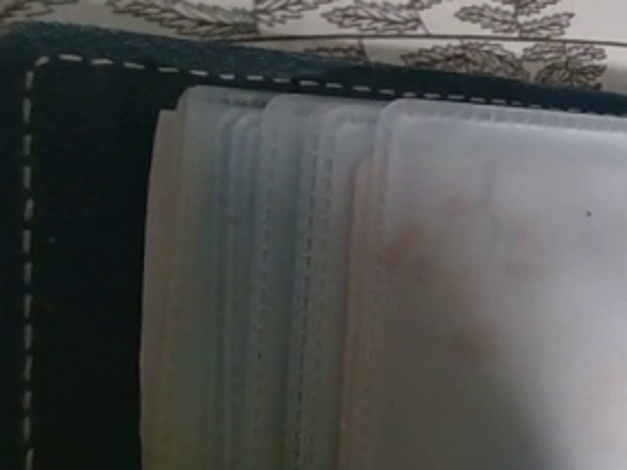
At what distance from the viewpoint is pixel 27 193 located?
0.296 ft

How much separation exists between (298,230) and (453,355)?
0.02m

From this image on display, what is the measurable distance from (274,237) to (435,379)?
23 mm

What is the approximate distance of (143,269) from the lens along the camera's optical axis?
0.09 metres

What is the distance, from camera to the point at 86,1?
9.2cm

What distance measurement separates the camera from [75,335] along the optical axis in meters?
0.09

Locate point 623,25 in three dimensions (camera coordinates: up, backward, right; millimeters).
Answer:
(29, -112, 42)

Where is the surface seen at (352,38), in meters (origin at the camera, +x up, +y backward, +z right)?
(0.023, -0.101, 0.005)

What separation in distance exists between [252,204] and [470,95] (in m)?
0.03

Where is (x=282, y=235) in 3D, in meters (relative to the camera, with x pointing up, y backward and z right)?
(0.000, -0.088, -0.003)

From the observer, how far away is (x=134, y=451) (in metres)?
0.09

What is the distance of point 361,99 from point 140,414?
1.64 inches

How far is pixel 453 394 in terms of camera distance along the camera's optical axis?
0.09 metres

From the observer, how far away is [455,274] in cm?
9.1

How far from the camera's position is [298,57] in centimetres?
9.8

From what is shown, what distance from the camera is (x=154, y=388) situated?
9.1 centimetres

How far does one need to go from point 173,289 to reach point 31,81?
0.02 meters
